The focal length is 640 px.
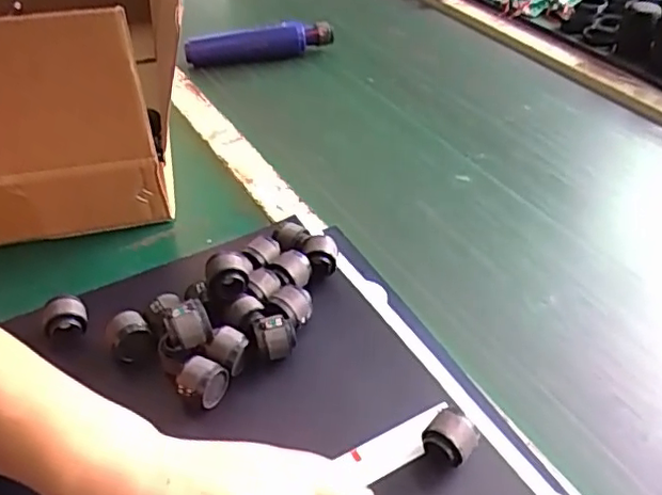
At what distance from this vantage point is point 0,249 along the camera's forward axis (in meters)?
0.55

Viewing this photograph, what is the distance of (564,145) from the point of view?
27.07 inches

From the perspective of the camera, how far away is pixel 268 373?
1.476 ft

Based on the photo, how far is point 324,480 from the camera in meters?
0.31

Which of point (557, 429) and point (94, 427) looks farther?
point (557, 429)

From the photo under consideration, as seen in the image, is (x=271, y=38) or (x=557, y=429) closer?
(x=557, y=429)

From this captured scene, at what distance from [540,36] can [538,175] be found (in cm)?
31.4

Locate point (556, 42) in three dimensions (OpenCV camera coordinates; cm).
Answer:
(30.7, -27.9, 87.0)

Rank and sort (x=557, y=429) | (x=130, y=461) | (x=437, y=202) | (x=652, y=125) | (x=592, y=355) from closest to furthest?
(x=130, y=461) < (x=557, y=429) < (x=592, y=355) < (x=437, y=202) < (x=652, y=125)

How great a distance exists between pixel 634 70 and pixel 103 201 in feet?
2.13

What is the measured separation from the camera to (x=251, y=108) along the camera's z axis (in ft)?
2.52

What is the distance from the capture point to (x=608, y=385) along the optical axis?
44.4 cm

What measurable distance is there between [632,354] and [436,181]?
9.67 inches

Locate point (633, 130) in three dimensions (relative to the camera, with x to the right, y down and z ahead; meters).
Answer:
(0.330, -0.128, 0.699)

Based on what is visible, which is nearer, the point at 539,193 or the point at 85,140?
the point at 85,140

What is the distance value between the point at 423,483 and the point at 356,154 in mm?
416

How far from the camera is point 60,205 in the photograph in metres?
0.53

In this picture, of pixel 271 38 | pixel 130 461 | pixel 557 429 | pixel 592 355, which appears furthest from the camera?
pixel 271 38

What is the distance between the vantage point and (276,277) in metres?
0.48

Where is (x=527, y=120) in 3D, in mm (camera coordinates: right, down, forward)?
(222, -144, 722)

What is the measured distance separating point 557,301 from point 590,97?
1.102 feet

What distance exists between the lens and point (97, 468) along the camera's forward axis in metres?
0.29

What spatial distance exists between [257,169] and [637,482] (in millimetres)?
419
